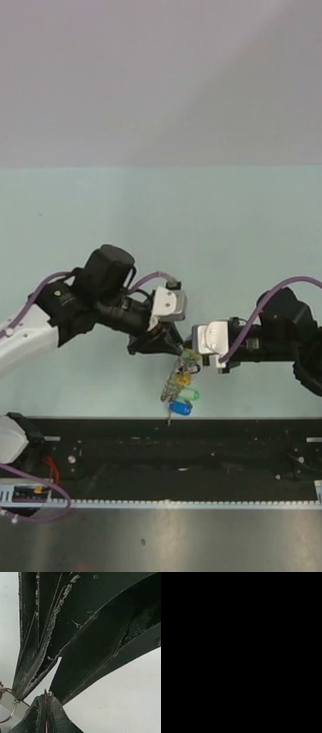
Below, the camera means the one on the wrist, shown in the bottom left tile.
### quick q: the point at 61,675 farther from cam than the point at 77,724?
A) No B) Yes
A

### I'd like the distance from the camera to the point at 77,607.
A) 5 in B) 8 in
A

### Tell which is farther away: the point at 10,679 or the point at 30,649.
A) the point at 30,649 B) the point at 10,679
B

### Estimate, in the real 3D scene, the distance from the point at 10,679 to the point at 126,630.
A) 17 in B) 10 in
B

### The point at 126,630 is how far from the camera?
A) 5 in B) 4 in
A

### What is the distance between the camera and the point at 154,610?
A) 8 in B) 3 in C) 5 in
C

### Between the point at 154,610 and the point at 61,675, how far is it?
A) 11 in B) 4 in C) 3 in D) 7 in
C

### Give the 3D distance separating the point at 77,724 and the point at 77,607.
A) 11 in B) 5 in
A

